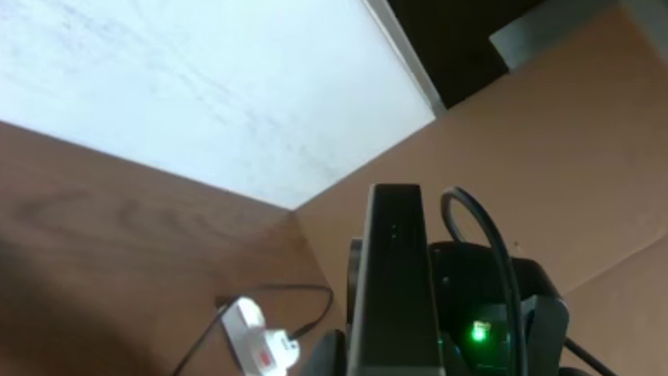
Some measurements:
* **more distant of the spot at (545, 151) / the spot at (170, 309):** The spot at (545, 151)
* **the spot at (464, 38) camera depth:** 102.5 cm
* **more remote of the spot at (458, 323) and the spot at (125, 295):** The spot at (125, 295)
